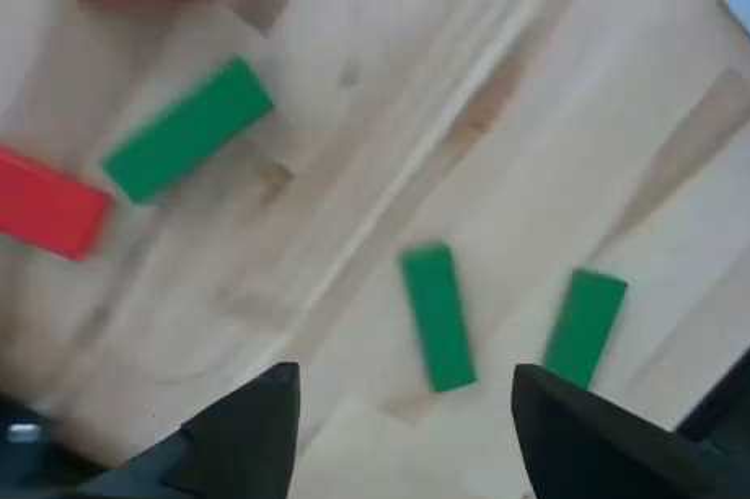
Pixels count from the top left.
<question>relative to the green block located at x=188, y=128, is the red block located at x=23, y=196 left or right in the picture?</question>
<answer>Left</answer>
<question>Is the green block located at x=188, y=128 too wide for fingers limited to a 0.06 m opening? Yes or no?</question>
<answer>No</answer>
